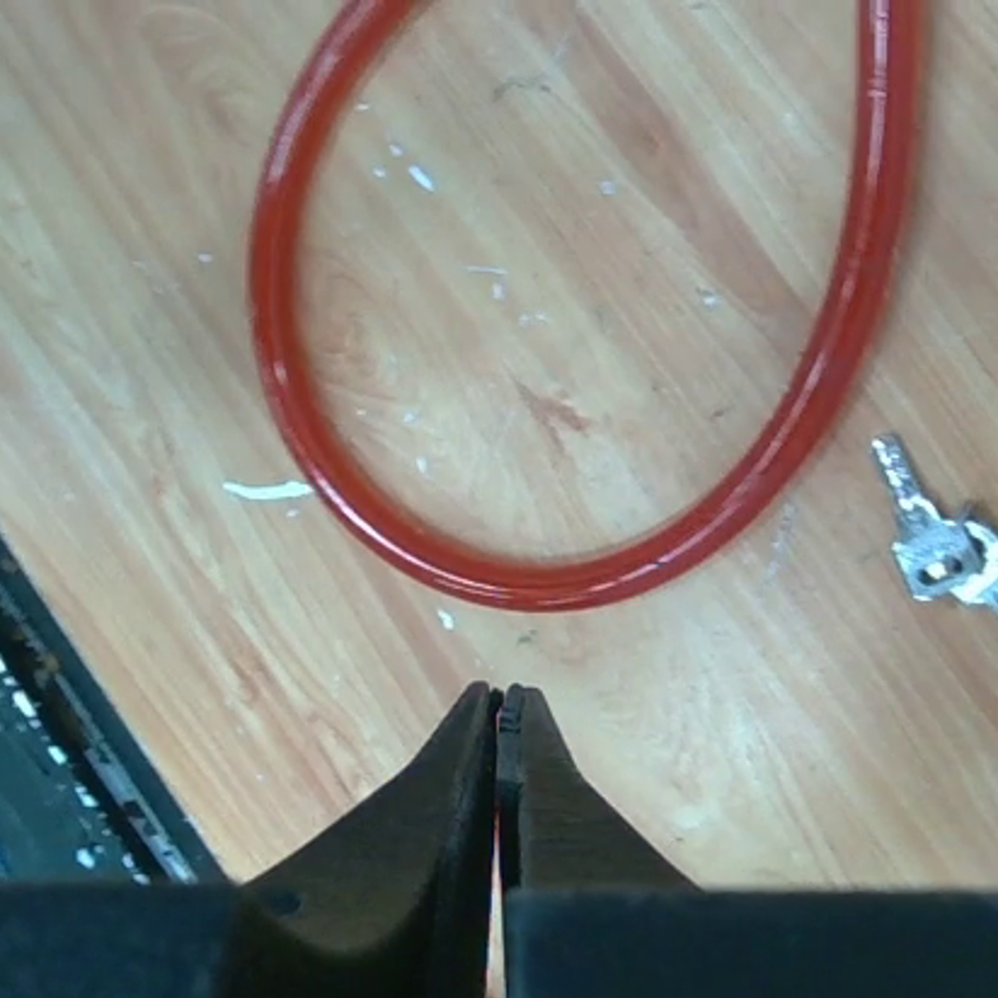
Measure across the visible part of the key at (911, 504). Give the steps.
Real span ≈ 4.1 cm
Edge pixels: (878, 438), (953, 590)
Span in pixels = sqrt((953 - 878)^2 + (590 - 438)^2) = 169 px
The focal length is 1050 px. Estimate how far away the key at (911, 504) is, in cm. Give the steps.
Distance from the camera = focal length * real span / span in pixels = 1050 * 4.1 / 169 = 25.5 cm
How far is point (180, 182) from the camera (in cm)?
31.7
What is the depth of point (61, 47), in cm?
32.4
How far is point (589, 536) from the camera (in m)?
0.29
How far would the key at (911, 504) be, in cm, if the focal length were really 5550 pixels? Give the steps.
Distance from the camera = focal length * real span / span in pixels = 5550 * 4.1 / 169 = 134.6 cm
